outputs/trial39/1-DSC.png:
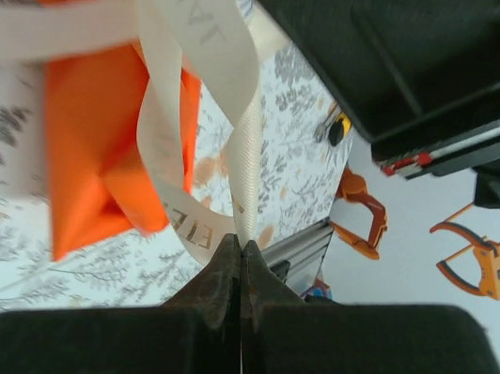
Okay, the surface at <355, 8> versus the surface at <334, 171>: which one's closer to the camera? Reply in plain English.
Of the surface at <355, 8> and the surface at <334, 171>, the lower depth value goes to the surface at <355, 8>.
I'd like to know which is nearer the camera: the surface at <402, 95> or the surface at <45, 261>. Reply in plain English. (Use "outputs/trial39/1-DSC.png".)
When the surface at <402, 95> and the surface at <45, 261> are compared by distance to the camera, the closer is the surface at <402, 95>.
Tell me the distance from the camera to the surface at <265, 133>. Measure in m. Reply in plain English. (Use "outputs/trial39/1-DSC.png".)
From the lens, the surface at <265, 133> is about 0.411 metres away.
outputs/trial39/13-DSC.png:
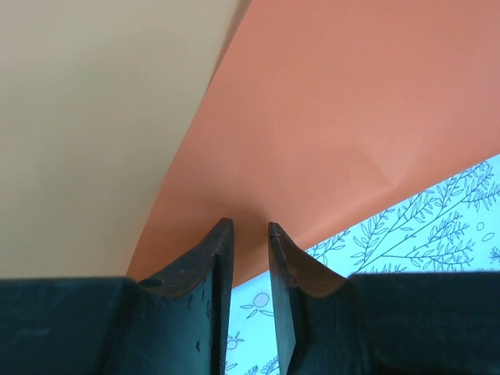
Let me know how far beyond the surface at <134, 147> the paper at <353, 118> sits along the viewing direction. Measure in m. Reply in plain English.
The paper at <353, 118> is more remote from the camera than the surface at <134, 147> by 0.029 metres.
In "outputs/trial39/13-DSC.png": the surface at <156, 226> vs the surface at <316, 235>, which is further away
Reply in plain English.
Seen from the camera, of the surface at <156, 226> and the surface at <316, 235> the further one is the surface at <316, 235>.
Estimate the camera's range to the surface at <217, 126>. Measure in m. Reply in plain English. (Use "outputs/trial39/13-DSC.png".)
The z-distance from the camera to the surface at <217, 126> is 0.147 metres.
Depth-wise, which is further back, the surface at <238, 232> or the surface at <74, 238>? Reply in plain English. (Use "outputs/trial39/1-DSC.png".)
Between the surface at <238, 232> and the surface at <74, 238>, the one lying at greater depth is the surface at <74, 238>.
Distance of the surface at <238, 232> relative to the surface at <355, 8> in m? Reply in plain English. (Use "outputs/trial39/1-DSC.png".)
Taking depth into account, the surface at <355, 8> and the surface at <238, 232> are 0.087 metres apart.
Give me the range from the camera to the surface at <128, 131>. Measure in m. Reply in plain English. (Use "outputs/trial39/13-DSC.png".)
The range from the camera to the surface at <128, 131> is 0.136 metres.
